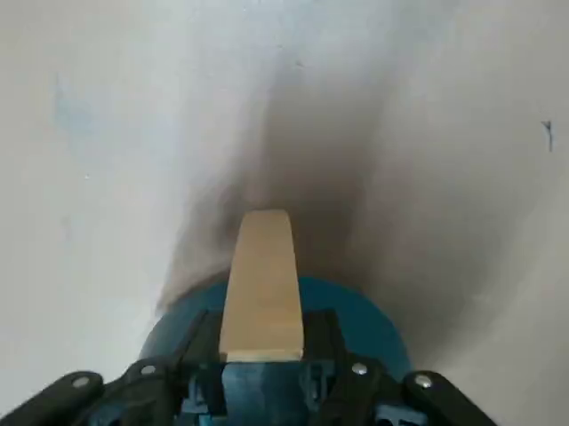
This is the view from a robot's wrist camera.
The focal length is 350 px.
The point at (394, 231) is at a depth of 253 millimetres.
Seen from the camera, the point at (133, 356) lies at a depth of 306 millimetres.
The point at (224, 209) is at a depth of 244 millimetres.
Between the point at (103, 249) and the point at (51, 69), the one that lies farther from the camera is the point at (103, 249).
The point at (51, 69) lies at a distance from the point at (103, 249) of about 125 millimetres.
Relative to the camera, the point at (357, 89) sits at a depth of 210 millimetres.
